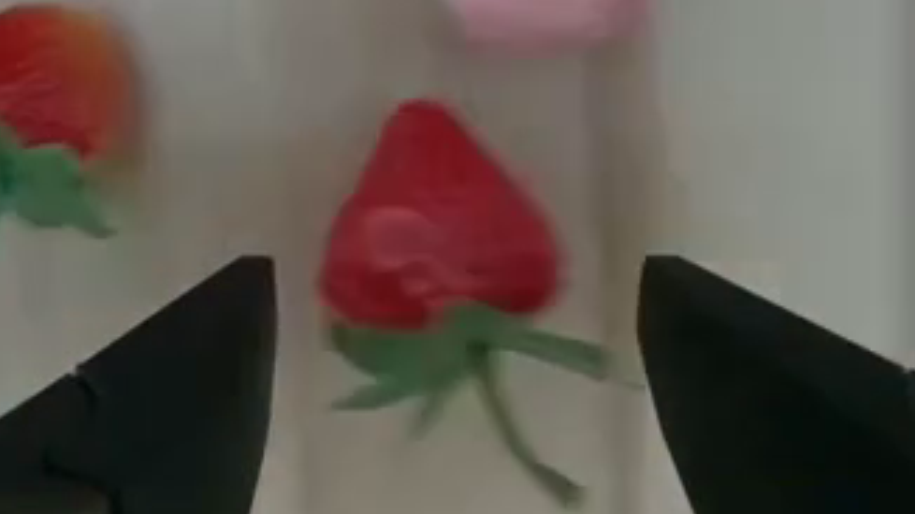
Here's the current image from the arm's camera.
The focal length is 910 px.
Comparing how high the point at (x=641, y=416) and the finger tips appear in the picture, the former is lower.
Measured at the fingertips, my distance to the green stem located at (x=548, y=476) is 0.043 metres.
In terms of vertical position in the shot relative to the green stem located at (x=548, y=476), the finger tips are further up.
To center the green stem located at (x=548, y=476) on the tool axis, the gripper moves 0.015 metres to the right and 0.038 metres down.
